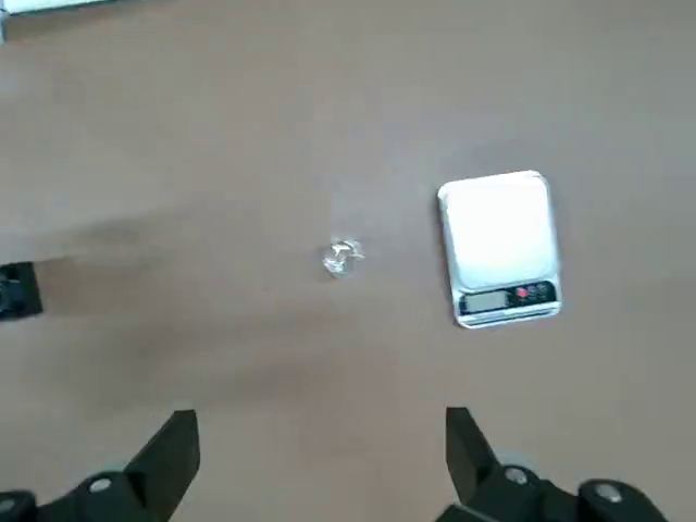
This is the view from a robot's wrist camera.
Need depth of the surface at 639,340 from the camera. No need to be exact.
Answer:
600 millimeters
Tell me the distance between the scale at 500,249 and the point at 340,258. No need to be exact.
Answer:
218 millimeters
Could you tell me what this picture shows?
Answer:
Two black gripper fingers reach in from the bottom of a view of a brownish-grey surface, where a small clear shiny object sits near a silver digital scale, with a black object at the left edge.
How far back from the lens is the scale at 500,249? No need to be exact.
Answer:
566 millimeters
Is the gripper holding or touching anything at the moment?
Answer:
No, its fingers are apart with nothing between them.
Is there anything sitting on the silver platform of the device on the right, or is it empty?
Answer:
The platform is empty.
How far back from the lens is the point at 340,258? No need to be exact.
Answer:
595 millimeters
